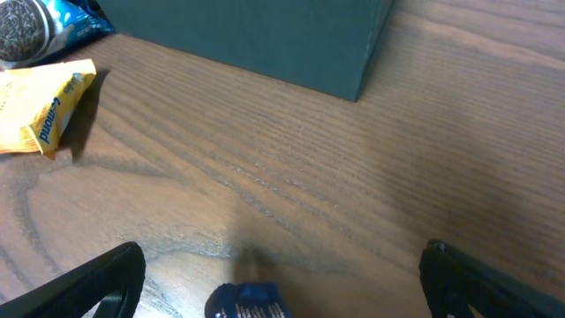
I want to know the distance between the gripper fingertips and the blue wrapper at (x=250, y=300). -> roughly 3.6 centimeters
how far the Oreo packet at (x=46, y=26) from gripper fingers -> approx 23.5 centimeters
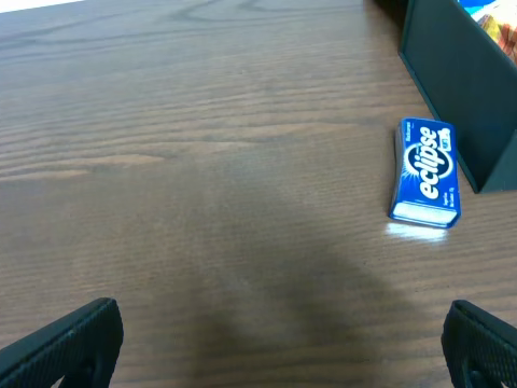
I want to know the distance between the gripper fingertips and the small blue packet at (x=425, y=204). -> roughly 14.8 centimeters
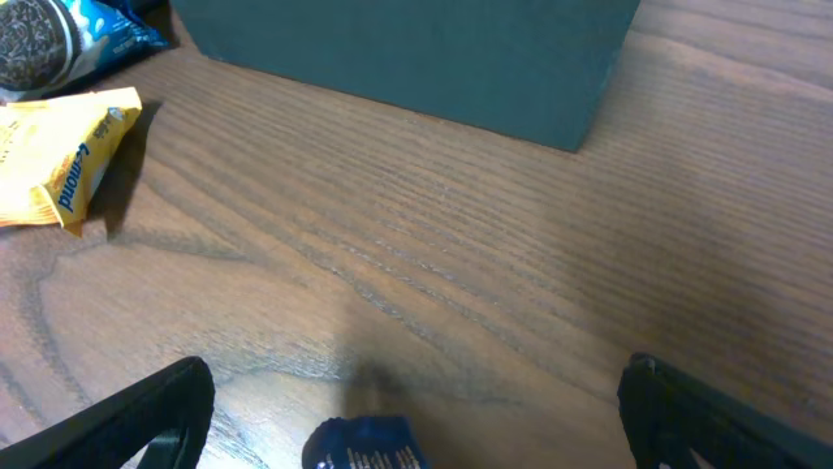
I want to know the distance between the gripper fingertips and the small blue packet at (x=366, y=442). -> roughly 3.6 centimeters
